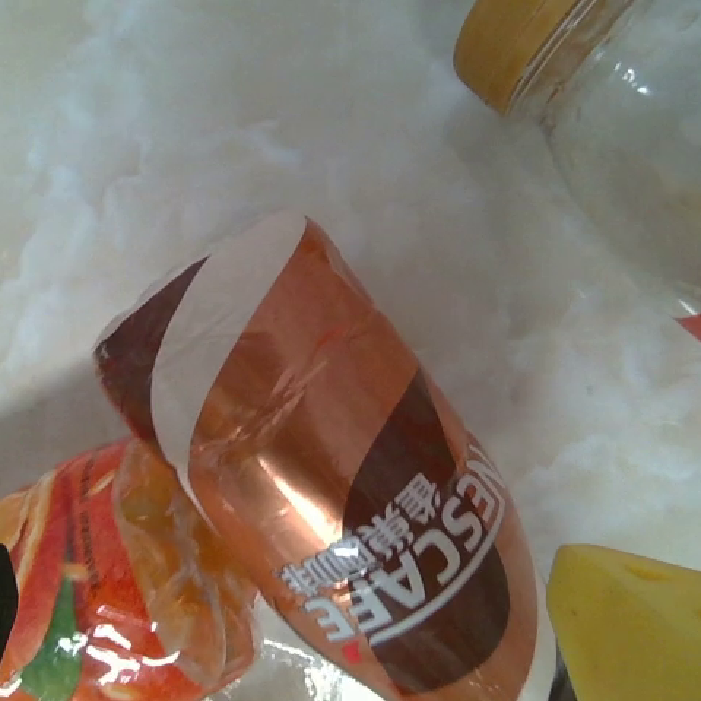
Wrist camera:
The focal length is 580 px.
- the yellow-capped bottle at (x=541, y=60) L/R of the jaws: right
- horizontal and vertical TCP correction for the coffee bottle at (x=351, y=484): right: 0.012 meters / up: 0.010 meters
- planar fingertip move to the orange juice bottle at (x=75, y=599): left: 0.039 meters / down: 0.017 meters
- forward distance from the fingertips along the gripper's axis to the yellow-capped bottle at (x=541, y=60): 0.054 meters
- the yellow-capped bottle at (x=541, y=60) above/below tool axis (wrist cam): up: 0.076 meters
